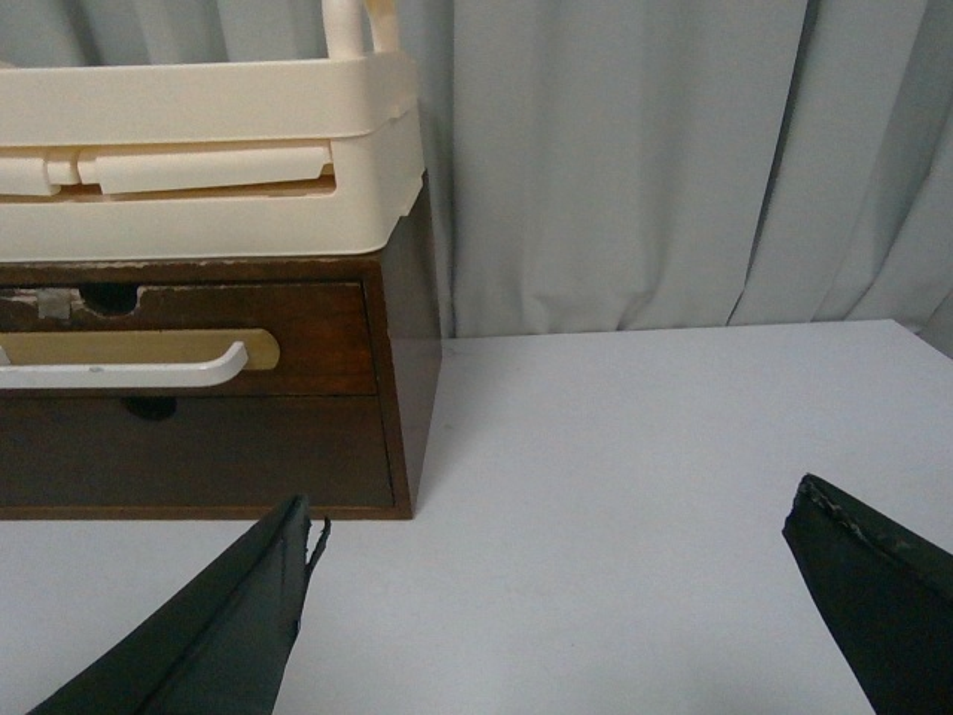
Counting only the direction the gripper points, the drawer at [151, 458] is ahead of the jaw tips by 26.2 cm.
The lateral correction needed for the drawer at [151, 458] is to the left.
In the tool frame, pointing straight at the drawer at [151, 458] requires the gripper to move down.
